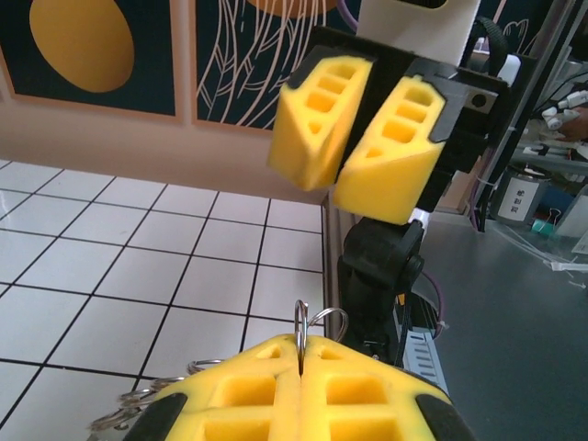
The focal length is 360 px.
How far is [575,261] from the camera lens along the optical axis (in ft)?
2.089

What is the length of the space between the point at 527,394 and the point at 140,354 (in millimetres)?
446

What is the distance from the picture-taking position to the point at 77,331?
413 mm

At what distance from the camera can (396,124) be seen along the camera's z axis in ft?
0.414

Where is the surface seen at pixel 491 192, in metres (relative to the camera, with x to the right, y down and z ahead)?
(0.385, -0.058, 0.699)

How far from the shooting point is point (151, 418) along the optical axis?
0.058m

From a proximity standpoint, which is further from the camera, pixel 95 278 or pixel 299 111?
pixel 95 278

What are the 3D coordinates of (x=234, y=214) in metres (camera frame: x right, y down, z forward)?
(-0.102, -0.014, 0.644)

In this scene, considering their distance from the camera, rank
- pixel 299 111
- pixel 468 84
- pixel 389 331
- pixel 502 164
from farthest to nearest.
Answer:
pixel 502 164 → pixel 389 331 → pixel 468 84 → pixel 299 111

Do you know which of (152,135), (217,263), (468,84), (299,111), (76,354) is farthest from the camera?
(152,135)

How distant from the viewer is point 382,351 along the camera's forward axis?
43.0 cm

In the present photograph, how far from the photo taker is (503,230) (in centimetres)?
70.6

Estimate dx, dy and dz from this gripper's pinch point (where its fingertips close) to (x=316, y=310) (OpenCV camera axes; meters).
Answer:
(0.031, 0.083, 0.392)

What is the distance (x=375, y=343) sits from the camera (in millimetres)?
439

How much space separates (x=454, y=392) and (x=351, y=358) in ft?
1.340

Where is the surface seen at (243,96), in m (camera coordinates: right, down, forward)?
(-0.089, -0.231, 0.667)

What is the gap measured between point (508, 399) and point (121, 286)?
1.607ft

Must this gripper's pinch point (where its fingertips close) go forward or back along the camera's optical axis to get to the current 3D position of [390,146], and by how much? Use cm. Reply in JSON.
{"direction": "forward", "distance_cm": 2.4}

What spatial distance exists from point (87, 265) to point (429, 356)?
1.532 feet

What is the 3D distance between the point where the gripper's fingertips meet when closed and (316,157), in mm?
59

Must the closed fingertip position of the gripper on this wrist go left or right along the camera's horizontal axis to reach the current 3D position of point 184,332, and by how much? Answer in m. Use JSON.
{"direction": "left", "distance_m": 0.130}

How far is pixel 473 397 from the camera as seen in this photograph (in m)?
0.408

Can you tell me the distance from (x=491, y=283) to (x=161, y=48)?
68.0 cm

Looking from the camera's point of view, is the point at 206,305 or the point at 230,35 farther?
the point at 230,35

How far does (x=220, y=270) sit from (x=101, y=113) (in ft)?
1.392

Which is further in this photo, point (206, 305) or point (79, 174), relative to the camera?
point (79, 174)

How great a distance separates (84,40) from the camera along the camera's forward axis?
0.632 m
